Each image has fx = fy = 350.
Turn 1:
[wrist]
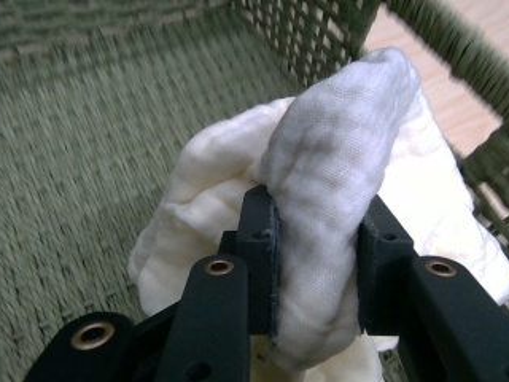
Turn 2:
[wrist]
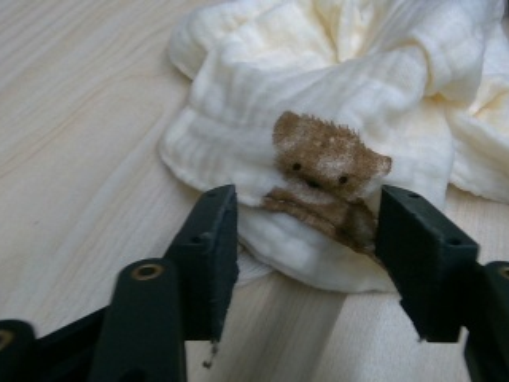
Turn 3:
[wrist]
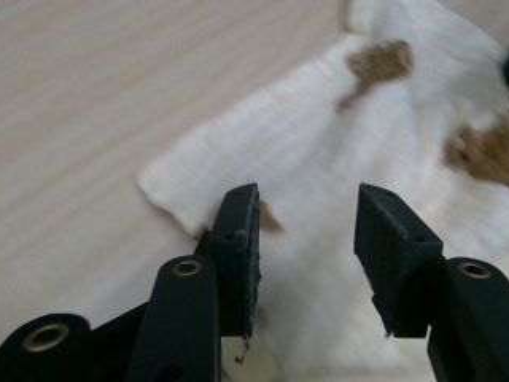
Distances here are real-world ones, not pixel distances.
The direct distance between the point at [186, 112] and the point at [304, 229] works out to 10.1 centimetres.
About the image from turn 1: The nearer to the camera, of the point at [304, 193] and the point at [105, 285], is the point at [304, 193].
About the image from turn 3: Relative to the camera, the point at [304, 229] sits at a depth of 17.3 centimetres.
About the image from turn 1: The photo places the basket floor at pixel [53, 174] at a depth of 21.9 centimetres.
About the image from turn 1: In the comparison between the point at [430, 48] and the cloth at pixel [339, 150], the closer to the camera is the cloth at pixel [339, 150].
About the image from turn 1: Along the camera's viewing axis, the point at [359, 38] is 18.4 centimetres out.
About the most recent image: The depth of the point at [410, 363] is 14.2 centimetres.
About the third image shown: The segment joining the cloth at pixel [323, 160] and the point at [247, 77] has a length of 7.8 centimetres.
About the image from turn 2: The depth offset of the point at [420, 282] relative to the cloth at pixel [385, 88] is -3.5 centimetres.
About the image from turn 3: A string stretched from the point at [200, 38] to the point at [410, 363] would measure 23.2 centimetres.
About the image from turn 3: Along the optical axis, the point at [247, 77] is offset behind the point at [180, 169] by 3.6 centimetres.
